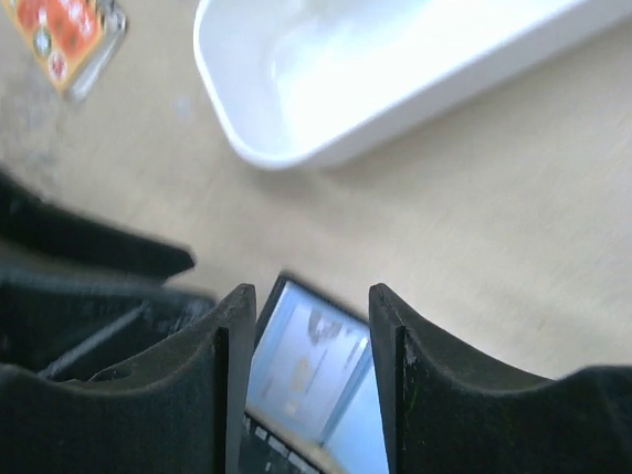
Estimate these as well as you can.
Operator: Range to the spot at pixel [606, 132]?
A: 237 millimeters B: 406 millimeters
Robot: A
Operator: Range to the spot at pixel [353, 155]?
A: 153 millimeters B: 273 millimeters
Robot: B
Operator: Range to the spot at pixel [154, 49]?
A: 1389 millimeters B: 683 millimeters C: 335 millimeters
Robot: C
